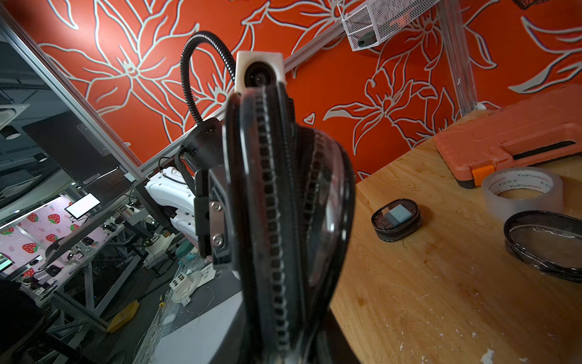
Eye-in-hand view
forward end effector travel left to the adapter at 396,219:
303 millimetres
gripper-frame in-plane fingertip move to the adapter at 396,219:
245 millimetres to the right, 190 millimetres down
